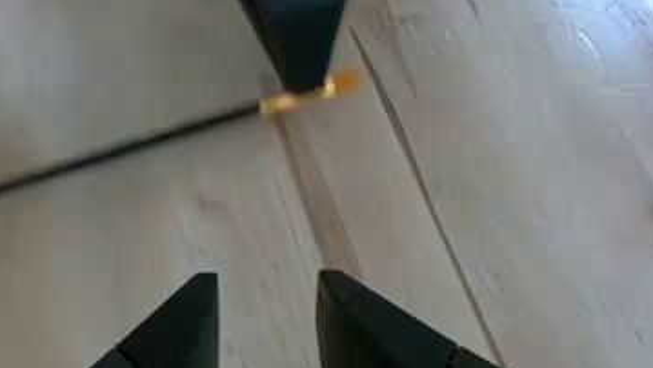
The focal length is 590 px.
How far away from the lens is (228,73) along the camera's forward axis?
23.2 cm

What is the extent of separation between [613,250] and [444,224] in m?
0.061

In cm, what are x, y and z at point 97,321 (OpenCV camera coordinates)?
(-7.4, 4.5, 18.2)

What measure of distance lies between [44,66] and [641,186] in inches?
9.11

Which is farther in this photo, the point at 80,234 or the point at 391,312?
the point at 80,234

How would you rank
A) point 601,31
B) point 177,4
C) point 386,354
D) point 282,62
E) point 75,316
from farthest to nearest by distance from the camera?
point 601,31 > point 177,4 > point 282,62 > point 75,316 > point 386,354

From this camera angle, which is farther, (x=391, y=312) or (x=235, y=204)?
(x=235, y=204)

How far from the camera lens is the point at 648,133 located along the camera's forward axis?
25.5 cm

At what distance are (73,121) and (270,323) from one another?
104mm

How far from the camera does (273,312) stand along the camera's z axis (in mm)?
195

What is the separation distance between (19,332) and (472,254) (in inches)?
6.13

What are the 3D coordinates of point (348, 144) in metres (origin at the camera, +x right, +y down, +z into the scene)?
(0.007, -0.015, 0.228)

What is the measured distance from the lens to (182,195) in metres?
0.207

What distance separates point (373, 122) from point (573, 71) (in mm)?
89

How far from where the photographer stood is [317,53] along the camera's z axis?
20.6 cm

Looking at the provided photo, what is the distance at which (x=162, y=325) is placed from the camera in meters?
0.079

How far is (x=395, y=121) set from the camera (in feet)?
0.775

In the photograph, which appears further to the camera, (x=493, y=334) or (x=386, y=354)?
(x=493, y=334)

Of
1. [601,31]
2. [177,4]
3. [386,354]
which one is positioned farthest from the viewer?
[601,31]

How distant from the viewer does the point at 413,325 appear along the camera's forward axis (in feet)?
0.277

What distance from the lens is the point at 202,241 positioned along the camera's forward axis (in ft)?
0.659

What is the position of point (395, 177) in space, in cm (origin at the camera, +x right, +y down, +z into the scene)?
(2.4, -0.2, 22.6)

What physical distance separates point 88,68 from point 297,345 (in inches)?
5.17
